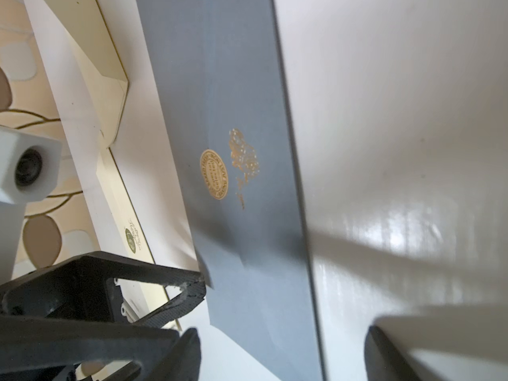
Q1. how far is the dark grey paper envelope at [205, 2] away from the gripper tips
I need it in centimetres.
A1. The fingertips are 13.2 cm from the dark grey paper envelope at [205, 2].

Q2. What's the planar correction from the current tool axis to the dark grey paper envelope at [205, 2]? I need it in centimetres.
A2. To line the gripper up with the dark grey paper envelope at [205, 2] in its own frame, it should move 3.3 cm to the left and 10.4 cm up.

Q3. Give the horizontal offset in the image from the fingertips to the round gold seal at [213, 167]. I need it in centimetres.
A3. It's 3.7 cm to the left.

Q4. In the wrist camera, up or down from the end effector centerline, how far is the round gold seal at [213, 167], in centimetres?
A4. Shift 3.4 cm up to line up.

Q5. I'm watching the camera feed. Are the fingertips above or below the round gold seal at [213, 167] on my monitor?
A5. The fingertips appear below the round gold seal at [213, 167] in the picture.

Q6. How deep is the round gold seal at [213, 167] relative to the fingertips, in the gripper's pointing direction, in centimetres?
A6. Roughly 7.4 cm ahead of the tips.

